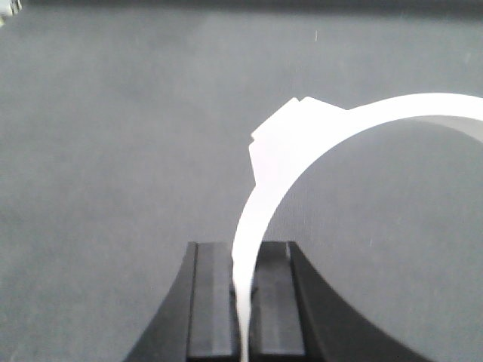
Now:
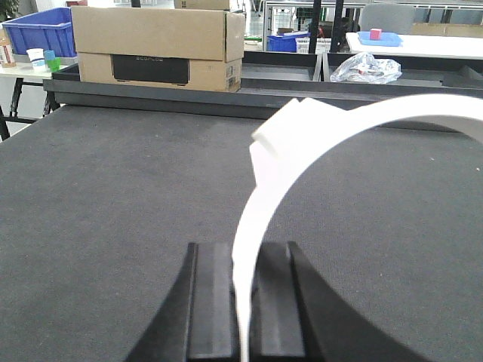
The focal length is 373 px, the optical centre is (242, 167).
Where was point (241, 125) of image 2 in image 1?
[237, 19]
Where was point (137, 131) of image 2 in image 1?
[114, 35]
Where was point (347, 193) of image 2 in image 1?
hidden
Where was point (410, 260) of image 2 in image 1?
[434, 199]
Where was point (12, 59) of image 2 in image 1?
out of view
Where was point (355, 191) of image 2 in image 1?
hidden
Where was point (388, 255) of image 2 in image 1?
[409, 193]
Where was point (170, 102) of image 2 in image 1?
out of view
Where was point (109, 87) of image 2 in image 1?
out of view
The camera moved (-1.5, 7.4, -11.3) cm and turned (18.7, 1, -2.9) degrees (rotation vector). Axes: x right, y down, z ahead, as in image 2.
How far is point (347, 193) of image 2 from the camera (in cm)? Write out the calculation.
In image 1: hidden, so can't triangulate
Estimated depth ≈ 77.0 cm
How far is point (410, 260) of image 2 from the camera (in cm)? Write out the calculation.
In image 1: (434, 199)
Lens distortion: small
Corrected for the turn = (434, 199) rotated by (-18.7, -1, 2.9) degrees = (438, 340)
Disparity in y = 340 - 260 = 80 px
Pixels from centre = 340 - 167 = 173 px
Depth = (focal length · move down - pixels from centre · move ahead) / disparity = (373 · 7.4 - 173 · (-11.3)) / 80 = (2760.2 - (-1954.9)) / 80 = 4715.1 / 80 = 58.9 cm
